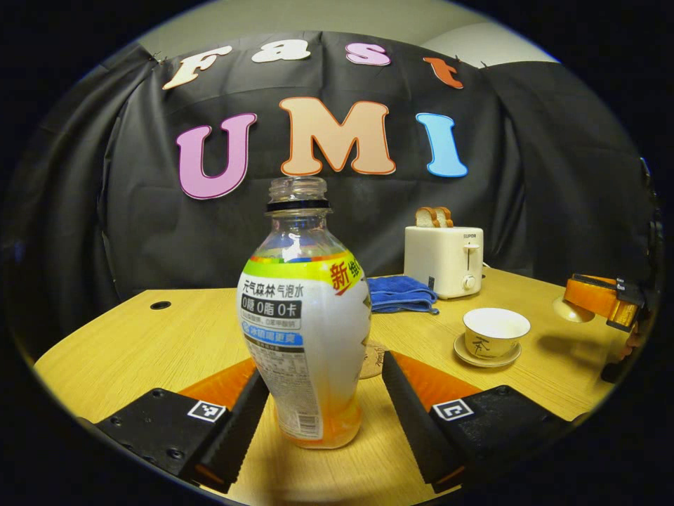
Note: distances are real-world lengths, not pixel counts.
The Euclidean distance from pixel (x=429, y=274) to pixel (x=162, y=185) measures 89 cm.
The Euclidean distance from pixel (x=223, y=104) to pixel (x=459, y=161) measures 99 cm.
The Euclidean distance from pixel (x=232, y=387) to pixel (x=222, y=239) measures 67 cm.
